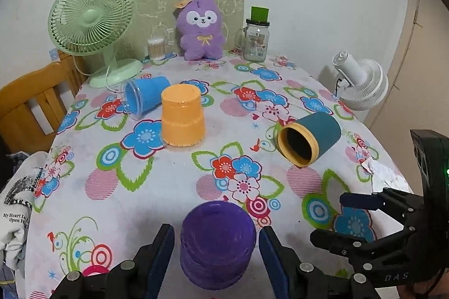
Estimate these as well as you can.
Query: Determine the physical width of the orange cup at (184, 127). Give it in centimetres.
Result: Looks like 5.7 centimetres.
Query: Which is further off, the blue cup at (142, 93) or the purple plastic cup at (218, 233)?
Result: The blue cup, by depth.
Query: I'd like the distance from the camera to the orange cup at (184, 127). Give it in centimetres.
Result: The depth is 24.8 centimetres.
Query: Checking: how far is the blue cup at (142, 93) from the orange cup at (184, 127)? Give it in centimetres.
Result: Around 11.6 centimetres, point to point.
